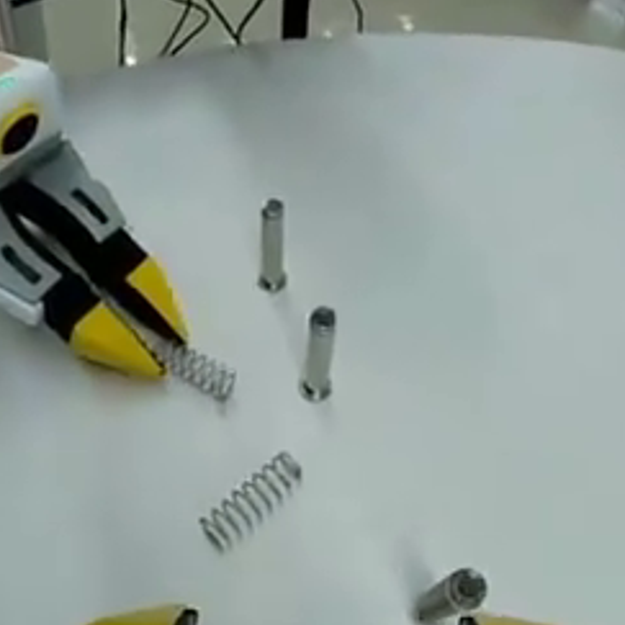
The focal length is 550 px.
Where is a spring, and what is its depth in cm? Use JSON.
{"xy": [235, 518], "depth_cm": 23.9}
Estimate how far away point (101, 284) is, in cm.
26.4
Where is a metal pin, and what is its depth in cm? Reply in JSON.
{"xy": [322, 325], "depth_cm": 22.8}
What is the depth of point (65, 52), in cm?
201.1
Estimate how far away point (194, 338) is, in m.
0.291
